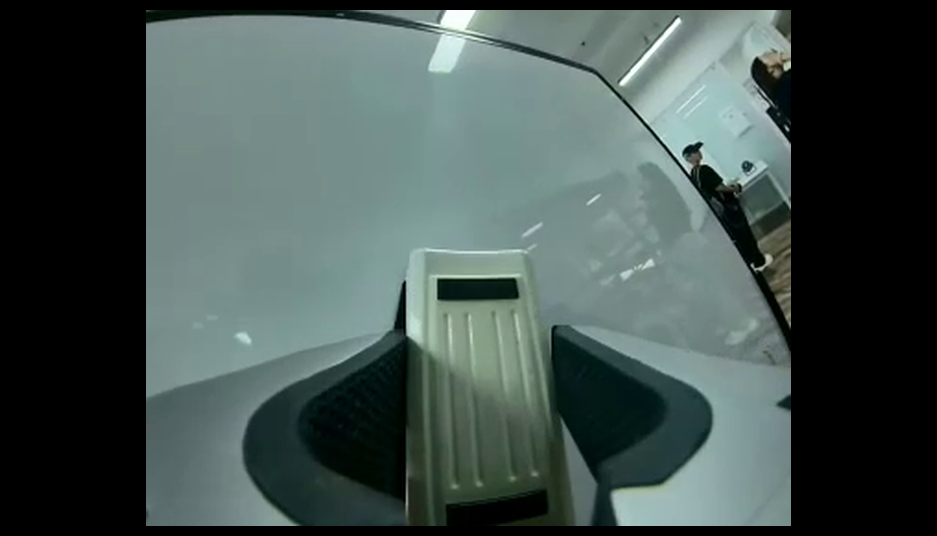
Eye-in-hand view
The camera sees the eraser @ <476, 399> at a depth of 9 centimetres.
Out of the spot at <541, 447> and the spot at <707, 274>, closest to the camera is the spot at <541, 447>.
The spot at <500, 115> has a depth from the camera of 23 centimetres.
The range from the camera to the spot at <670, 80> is 332 centimetres.
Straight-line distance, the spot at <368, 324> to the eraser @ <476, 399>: 6 centimetres.
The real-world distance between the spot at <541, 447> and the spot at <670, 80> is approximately 560 centimetres.
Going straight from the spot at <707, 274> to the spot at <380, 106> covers 43 centimetres.
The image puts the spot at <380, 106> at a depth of 17 centimetres.
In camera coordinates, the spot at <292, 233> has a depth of 12 centimetres.
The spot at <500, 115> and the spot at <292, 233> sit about 21 centimetres from each other.
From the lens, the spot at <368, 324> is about 12 centimetres away.
